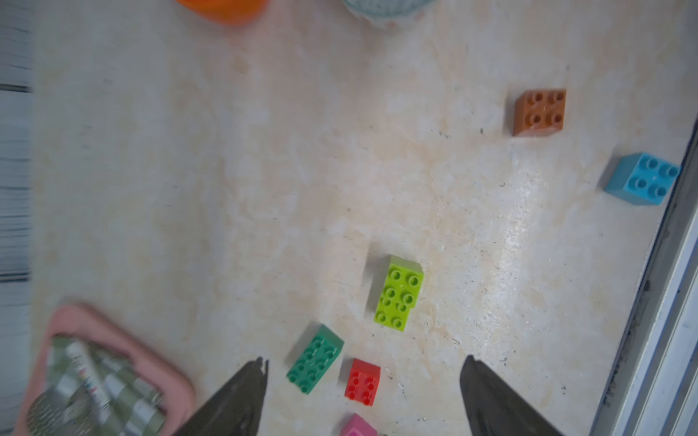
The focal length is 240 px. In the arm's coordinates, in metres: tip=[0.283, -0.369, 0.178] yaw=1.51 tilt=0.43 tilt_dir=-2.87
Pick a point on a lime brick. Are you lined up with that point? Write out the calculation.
Lime brick: pixel (401, 288)
Spot straight below the gripper: (380, 273)
Offset right in the picture ≈ 0.020 m
Offset up in the picture ≈ -0.005 m
Picture right, in the arm's axes = (cos(yaw), sin(yaw)) = (cos(1.51), sin(1.51)) = (0.061, 0.998)
Picture up, in the arm's axes = (-sin(yaw), cos(yaw)) = (-0.998, 0.061)
Move = offset right × picture right + offset up × picture up = 0.020 × (0.061, 0.998) + (-0.005) × (-0.998, 0.061) = (0.006, 0.020) m
Target = tip + move = (0.283, -0.369) + (0.006, 0.020) = (0.289, -0.349) m
Length of the move = √(0.006² + 0.020²) = 0.021 m
Lined up (within 0.02 m)? 0.021 ≥ 0.02, so no
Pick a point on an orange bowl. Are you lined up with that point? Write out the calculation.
Orange bowl: pixel (236, 14)
Spot straight below the gripper: (380, 273)
Offset right in the picture ≈ -0.118 m
Offset up in the picture ≈ 0.215 m
Picture right, in the arm's axes = (cos(yaw), sin(yaw)) = (cos(1.51), sin(1.51)) = (0.061, 0.998)
Picture up, in the arm's axes = (-sin(yaw), cos(yaw)) = (-0.998, 0.061)
Move = offset right × picture right + offset up × picture up = -0.118 × (0.061, 0.998) + 0.215 × (-0.998, 0.061) = (-0.222, -0.105) m
Target = tip + move = (0.283, -0.369) + (-0.222, -0.105) = (0.061, -0.474) m
Length of the move = √((-0.222)² + (-0.105)²) = 0.246 m
Lined up (within 0.02 m)? 0.246 ≥ 0.02, so no
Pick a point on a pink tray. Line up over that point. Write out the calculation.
Pink tray: pixel (76, 320)
Spot straight below the gripper: (380, 273)
Offset right in the picture ≈ -0.374 m
Offset up in the picture ≈ -0.063 m
Picture right, in the arm's axes = (cos(yaw), sin(yaw)) = (cos(1.51), sin(1.51)) = (0.061, 0.998)
Picture up, in the arm's axes = (-sin(yaw), cos(yaw)) = (-0.998, 0.061)
Move = offset right × picture right + offset up × picture up = -0.374 × (0.061, 0.998) + (-0.063) × (-0.998, 0.061) = (0.040, -0.377) m
Target = tip + move = (0.283, -0.369) + (0.040, -0.377) = (0.323, -0.746) m
Length of the move = √(0.040² + (-0.377)²) = 0.379 m
Lined up before moving (within 0.02 m)? 0.379 ≥ 0.02, so no
